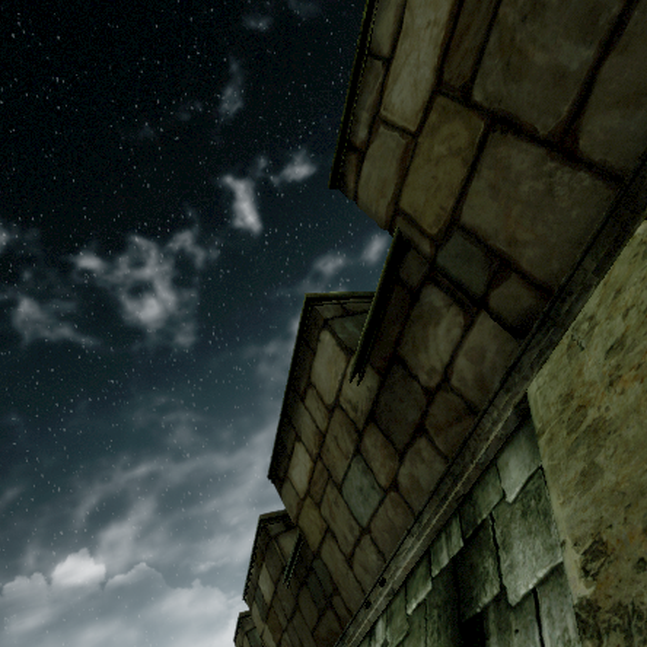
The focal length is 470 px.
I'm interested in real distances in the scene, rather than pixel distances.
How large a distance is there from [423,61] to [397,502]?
2725 millimetres

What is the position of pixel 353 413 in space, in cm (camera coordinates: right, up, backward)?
(23, -70, -356)

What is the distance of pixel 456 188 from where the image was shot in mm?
2324

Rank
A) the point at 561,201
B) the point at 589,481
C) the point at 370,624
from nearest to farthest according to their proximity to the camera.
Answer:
the point at 589,481 < the point at 561,201 < the point at 370,624

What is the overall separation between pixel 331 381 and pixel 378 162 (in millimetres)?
1735

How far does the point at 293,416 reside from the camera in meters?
4.56

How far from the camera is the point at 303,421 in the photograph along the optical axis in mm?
4381

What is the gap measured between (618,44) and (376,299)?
177 centimetres

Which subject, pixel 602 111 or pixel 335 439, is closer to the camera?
pixel 602 111

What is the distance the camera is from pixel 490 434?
2210 millimetres

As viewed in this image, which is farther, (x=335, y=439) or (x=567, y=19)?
(x=335, y=439)

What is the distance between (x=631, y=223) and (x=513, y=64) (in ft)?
2.92

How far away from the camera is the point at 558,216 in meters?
1.89

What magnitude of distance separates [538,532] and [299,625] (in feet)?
16.3

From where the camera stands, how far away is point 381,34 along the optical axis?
2.62 m

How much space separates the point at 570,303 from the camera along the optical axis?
186cm

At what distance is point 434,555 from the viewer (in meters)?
2.48

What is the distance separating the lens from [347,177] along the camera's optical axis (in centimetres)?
310

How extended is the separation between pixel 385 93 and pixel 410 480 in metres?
2.38

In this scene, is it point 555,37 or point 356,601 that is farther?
point 356,601

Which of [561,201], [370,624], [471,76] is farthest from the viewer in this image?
[370,624]

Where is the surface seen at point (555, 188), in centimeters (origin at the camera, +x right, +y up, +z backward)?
(94, 54, -189)

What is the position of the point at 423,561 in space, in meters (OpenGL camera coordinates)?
(0.58, -1.38, -2.63)
